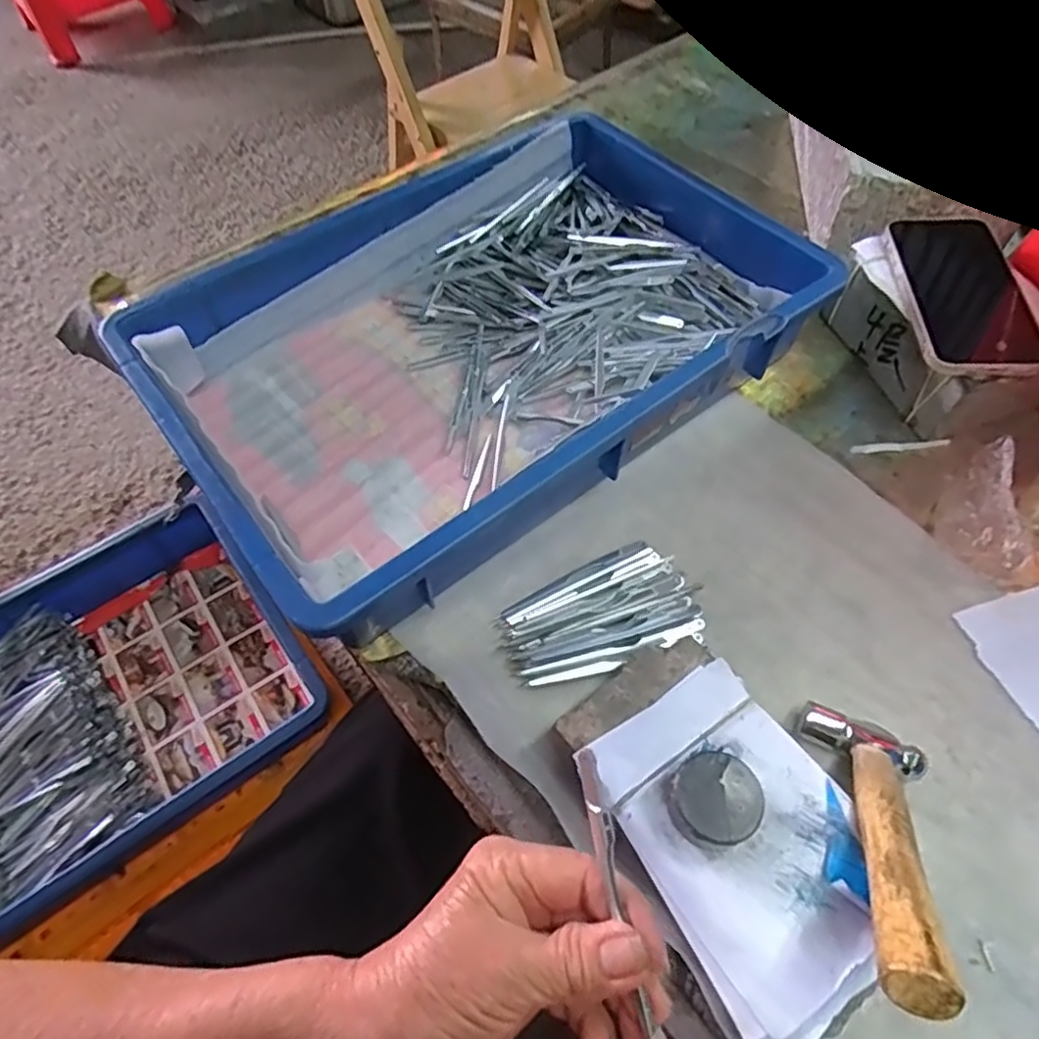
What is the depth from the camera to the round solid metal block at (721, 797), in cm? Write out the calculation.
Edge pixels: (666, 799), (765, 799)
True size parallel to the image plane ~ 4.4 cm
Apparent size = 765 - 666 = 99 px
Focal length ~ 670 px
Depth = focal length * true size / apparent size = 670 * 4.4 / 99 = 29.8 cm
